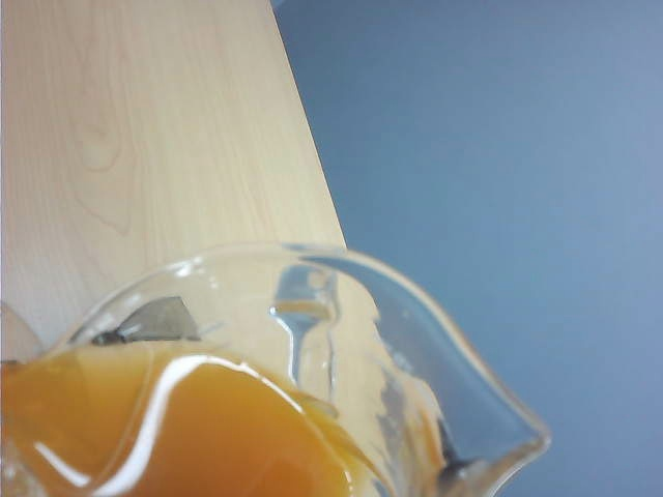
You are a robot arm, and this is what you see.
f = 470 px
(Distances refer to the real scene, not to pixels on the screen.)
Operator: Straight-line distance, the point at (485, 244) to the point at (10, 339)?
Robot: 90.0 centimeters
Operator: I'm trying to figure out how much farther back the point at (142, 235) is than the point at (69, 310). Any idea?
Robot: 7.8 centimeters
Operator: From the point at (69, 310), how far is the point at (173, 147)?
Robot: 21.2 centimeters
